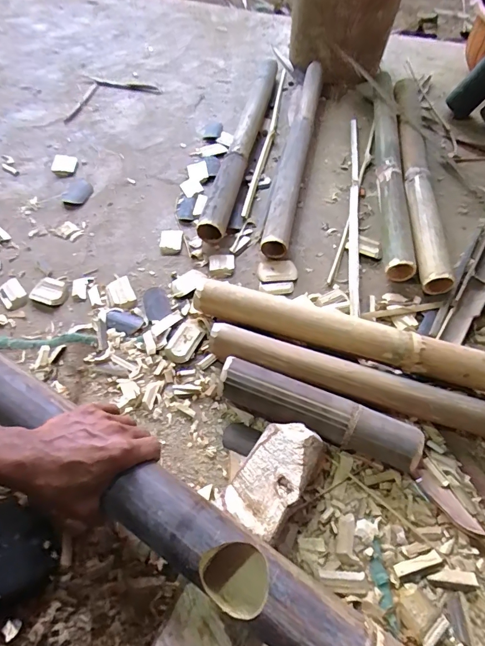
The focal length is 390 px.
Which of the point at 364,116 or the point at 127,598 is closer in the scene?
the point at 127,598

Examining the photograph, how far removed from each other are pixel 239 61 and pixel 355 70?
32.1cm

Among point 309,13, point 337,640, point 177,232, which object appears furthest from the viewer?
point 309,13

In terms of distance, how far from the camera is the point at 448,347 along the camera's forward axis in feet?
1.75

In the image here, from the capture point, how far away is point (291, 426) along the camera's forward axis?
491 millimetres

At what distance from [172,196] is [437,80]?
811 millimetres

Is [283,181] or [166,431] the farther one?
[283,181]

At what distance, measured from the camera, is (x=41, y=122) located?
0.91m

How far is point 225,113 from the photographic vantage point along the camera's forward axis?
3.084 ft

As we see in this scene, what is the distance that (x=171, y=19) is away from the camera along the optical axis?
1.17 meters

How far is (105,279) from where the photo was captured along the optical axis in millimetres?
675

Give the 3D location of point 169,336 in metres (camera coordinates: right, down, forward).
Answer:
(-0.111, 0.020, 0.603)

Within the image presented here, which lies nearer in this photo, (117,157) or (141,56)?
(117,157)

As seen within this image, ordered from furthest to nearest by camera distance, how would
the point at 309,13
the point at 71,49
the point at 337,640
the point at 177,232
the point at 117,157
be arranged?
the point at 71,49 → the point at 309,13 → the point at 117,157 → the point at 177,232 → the point at 337,640

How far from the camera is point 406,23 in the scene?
1.66m

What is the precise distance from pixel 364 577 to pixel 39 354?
52.2cm

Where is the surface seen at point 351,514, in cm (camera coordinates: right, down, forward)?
(13.2, 23.3, 48.9)

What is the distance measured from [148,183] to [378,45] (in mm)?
713

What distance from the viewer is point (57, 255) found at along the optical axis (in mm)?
701

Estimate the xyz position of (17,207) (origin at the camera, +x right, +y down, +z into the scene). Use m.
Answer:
(-0.438, -0.225, 0.760)

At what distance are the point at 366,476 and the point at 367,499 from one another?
0.088ft

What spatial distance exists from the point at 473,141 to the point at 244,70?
609 millimetres

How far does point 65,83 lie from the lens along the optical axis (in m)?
1.00
